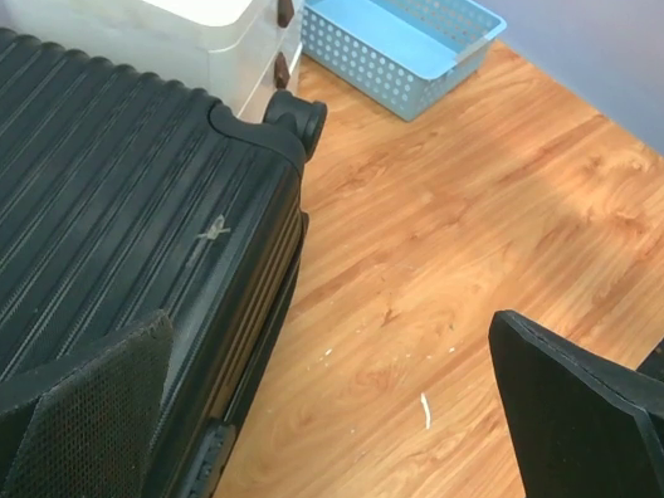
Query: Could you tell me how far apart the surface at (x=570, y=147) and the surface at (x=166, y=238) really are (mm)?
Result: Straight line: 631 millimetres.
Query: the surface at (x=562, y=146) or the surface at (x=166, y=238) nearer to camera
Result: It's the surface at (x=166, y=238).
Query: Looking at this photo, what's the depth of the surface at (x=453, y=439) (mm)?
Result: That's 494 millimetres.
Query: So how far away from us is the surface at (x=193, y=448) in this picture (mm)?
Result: 291 millimetres.
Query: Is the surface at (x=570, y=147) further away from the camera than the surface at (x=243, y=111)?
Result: yes
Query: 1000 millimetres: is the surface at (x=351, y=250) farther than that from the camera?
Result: no
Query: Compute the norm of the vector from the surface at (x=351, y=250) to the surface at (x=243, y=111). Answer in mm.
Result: That's roughly 196 millimetres.
